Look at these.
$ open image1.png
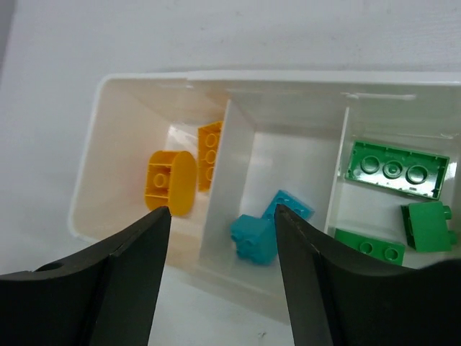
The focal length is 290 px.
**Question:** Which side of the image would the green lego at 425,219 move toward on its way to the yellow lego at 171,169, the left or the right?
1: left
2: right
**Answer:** 1: left

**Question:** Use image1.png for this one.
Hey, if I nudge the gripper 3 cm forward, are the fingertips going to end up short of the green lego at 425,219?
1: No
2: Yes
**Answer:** 1: No

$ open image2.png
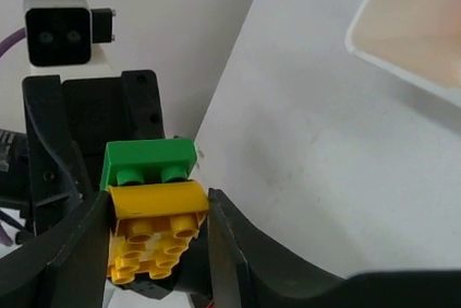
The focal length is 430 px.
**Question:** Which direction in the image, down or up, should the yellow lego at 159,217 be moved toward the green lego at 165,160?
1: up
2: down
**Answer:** 1: up

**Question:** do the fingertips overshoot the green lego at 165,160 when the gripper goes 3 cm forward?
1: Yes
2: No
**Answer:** 1: Yes

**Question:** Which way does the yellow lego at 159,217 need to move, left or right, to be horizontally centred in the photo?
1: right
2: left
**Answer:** 1: right

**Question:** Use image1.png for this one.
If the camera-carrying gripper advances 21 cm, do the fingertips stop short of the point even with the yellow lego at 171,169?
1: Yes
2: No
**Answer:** 2: No

